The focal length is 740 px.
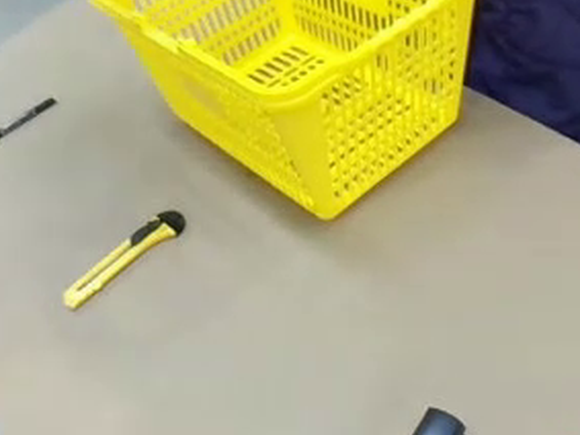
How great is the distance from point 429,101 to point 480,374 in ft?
0.854

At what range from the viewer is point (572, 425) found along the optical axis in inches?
20.19

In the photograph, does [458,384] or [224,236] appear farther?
[224,236]

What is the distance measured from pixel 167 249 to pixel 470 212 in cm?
29.6

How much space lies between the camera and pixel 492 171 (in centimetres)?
70.0

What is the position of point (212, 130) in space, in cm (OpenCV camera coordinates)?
(-8.2, -9.1, 77.4)

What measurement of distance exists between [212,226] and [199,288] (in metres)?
0.077

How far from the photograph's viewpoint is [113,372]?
2.118 ft

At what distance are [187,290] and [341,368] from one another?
175 millimetres

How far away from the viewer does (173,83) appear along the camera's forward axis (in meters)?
0.749

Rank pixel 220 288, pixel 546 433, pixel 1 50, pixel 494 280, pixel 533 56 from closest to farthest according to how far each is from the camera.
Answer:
1. pixel 546 433
2. pixel 494 280
3. pixel 220 288
4. pixel 533 56
5. pixel 1 50

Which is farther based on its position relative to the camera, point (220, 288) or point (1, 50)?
point (1, 50)

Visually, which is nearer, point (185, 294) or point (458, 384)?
point (458, 384)

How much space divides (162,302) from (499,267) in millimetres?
308

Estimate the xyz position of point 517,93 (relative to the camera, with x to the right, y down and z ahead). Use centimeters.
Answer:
(24.7, -13.6, 77.9)

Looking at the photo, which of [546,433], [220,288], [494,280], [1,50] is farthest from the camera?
[1,50]

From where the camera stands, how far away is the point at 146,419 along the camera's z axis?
0.604 meters

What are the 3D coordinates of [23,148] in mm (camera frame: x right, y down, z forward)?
(-342, -88, 911)

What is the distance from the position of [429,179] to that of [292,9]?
12.37 inches

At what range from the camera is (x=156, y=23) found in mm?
807

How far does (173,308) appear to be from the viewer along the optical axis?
67.8cm

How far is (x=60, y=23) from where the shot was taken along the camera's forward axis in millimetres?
1128

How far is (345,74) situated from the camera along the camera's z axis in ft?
1.852
